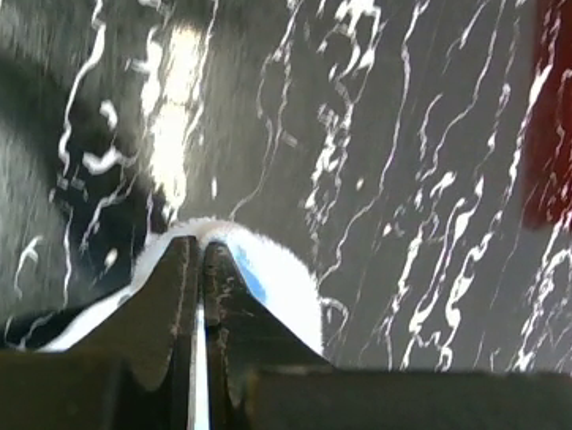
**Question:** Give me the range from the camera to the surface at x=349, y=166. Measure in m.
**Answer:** 0.353 meters

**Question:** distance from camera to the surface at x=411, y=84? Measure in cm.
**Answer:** 35.8 centimeters

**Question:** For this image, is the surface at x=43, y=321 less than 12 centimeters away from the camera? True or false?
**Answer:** false

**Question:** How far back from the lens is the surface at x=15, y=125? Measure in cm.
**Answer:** 22.3 centimeters

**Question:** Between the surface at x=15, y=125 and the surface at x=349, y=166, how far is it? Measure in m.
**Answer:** 0.190 meters

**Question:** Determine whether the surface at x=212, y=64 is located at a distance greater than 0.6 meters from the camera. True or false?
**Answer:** false

